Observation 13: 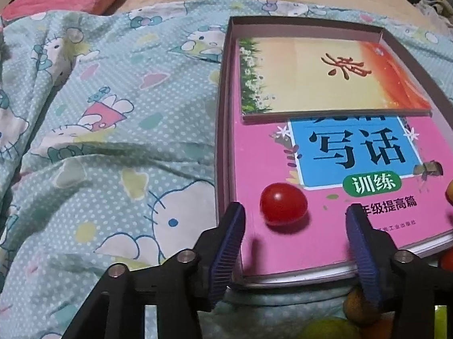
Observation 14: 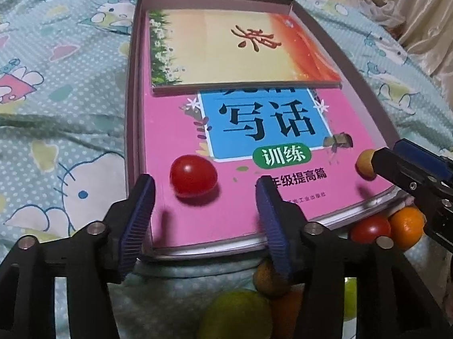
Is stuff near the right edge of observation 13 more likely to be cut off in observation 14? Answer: no
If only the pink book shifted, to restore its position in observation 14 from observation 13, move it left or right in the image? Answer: left
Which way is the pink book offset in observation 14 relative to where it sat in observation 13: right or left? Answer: left
